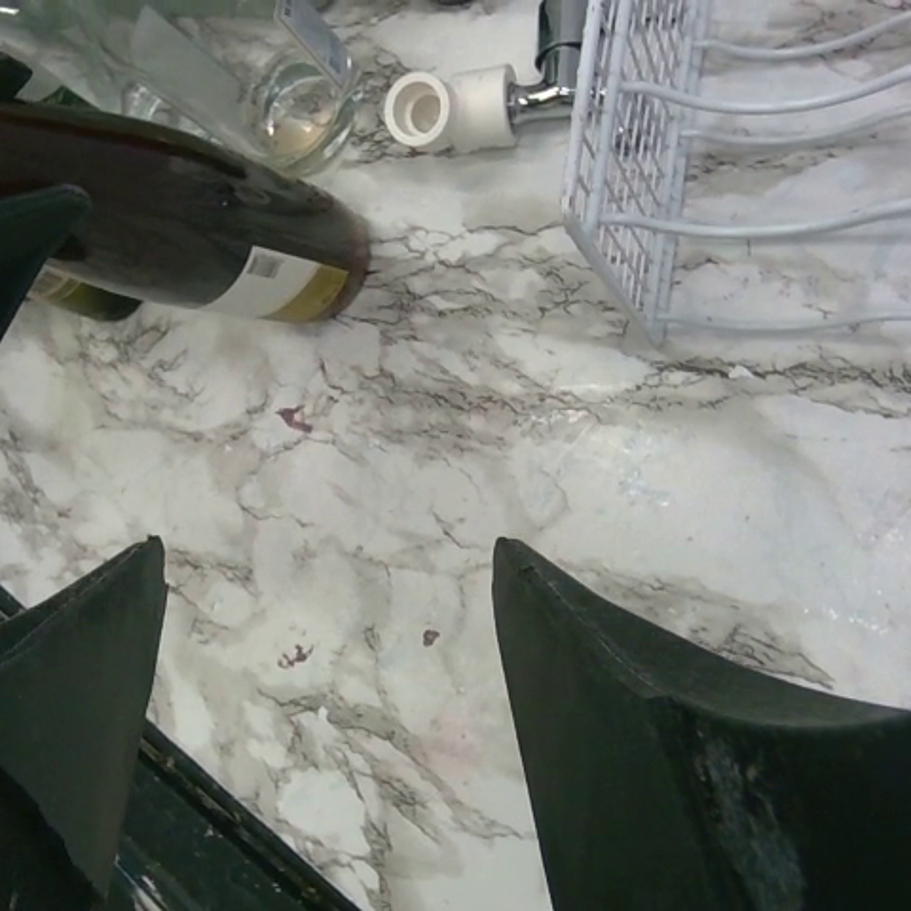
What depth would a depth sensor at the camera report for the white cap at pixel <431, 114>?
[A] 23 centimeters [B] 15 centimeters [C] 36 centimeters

C

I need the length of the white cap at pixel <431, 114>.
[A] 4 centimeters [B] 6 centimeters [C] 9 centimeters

B

